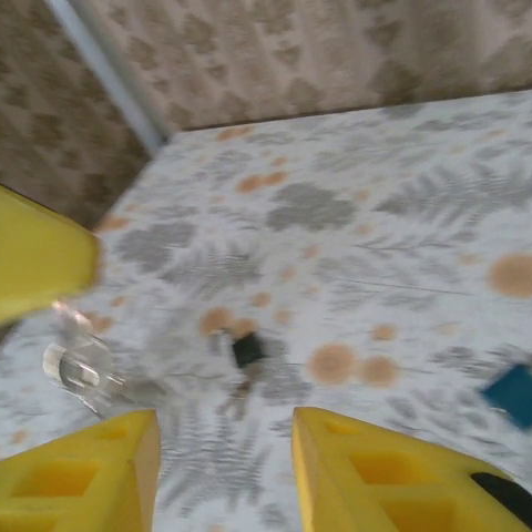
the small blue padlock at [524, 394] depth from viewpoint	28.9 centimetres
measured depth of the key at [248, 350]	42.4 centimetres
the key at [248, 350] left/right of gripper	right
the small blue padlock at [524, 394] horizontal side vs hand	right
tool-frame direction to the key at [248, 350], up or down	down
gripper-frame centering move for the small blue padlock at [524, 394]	right by 20.6 centimetres, down by 12.9 centimetres
